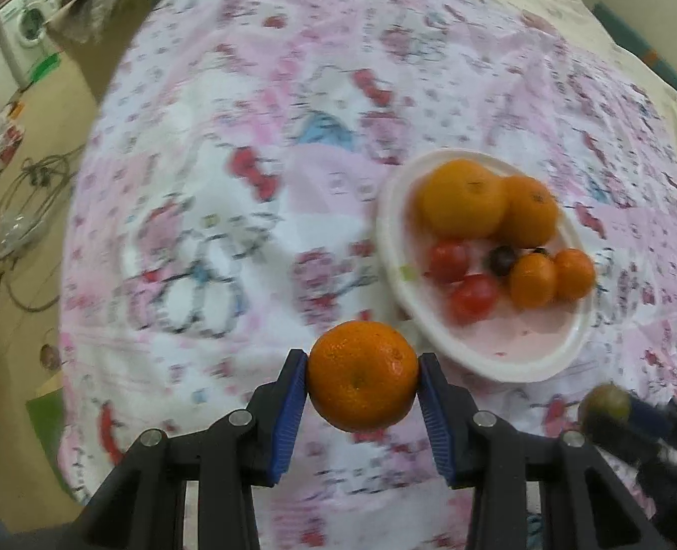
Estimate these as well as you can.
Query: At what distance from the camera does the point at column 222, row 235 appear in m? Round it. Just the number.
Result: 0.18
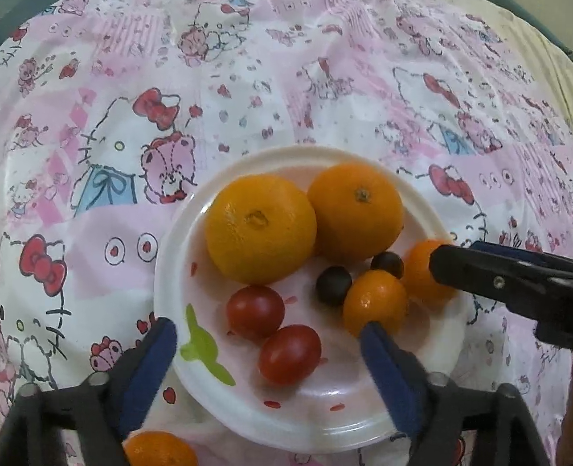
Query: At what distance from the camera does the point at column 263, row 51 appear in m? Round it. Just the number.
Result: 0.24
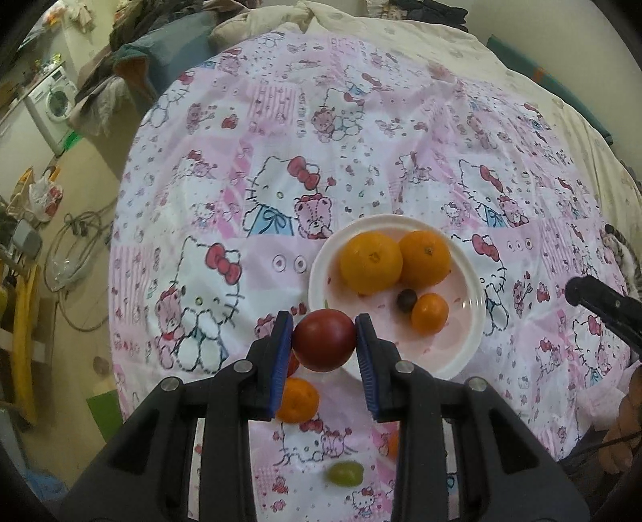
Query: At what distance from the camera does the point at column 220, row 304 appear in m? Round it. Just the number.
Result: 0.22
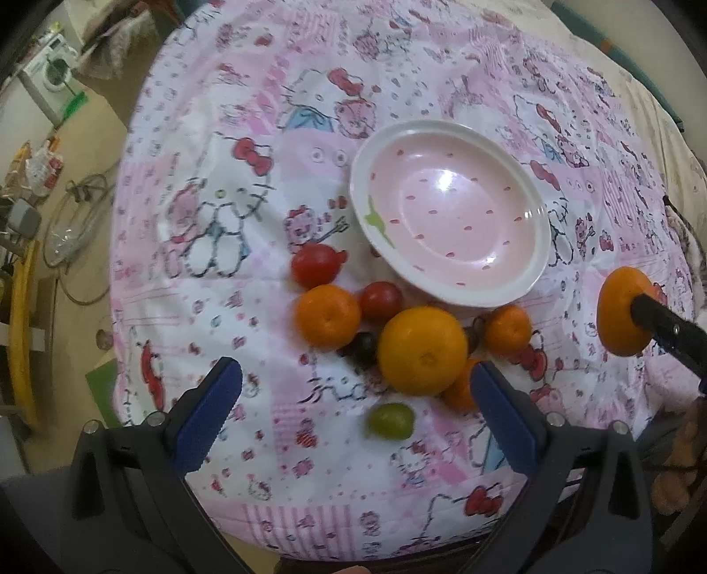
Query: At what distance from the camera does the point at column 565, row 224 appear in m? Round it. Just the number.
Result: 0.24
